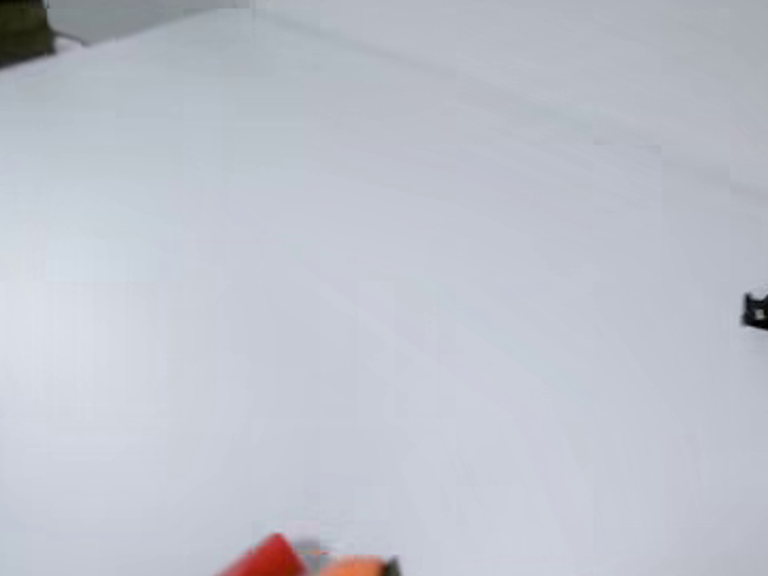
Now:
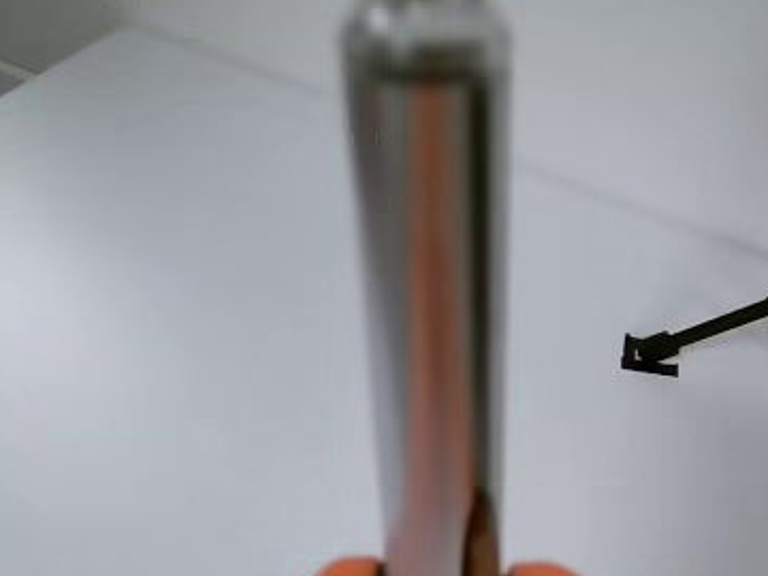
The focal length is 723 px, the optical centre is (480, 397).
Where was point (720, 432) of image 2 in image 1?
out of view
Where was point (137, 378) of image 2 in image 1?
[203, 267]
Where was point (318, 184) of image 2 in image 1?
[412, 135]
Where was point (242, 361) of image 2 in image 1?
[319, 267]
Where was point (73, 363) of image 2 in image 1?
[136, 246]
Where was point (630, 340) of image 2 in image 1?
[750, 301]
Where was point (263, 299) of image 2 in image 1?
[347, 219]
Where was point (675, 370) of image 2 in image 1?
out of view
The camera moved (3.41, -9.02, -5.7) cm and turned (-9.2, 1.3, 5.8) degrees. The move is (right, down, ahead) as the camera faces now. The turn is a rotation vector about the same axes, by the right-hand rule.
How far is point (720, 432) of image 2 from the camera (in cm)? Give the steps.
Same point in image 1: out of view, so can't triangulate
Depth ~ 39.0 cm
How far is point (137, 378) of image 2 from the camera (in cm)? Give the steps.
Same point in image 1: (203, 267)
Lens distortion: small
With the camera's turn undone = (203, 267) rotated by (9.2, -1.3, -5.8) degrees = (154, 172)
Shift in y = 172 - 378 = -206 px
Pixels from centre = 172 - 397 = -225 px
Depth = (focal length * move down - pixels from centre * move ahead) / shift = (723 * (-9.02) - (-225) * (-5.7)) / (-206) = (-6521.46 - 1282.5) / (-206) = -7803.96 / (-206) = 37.9 cm
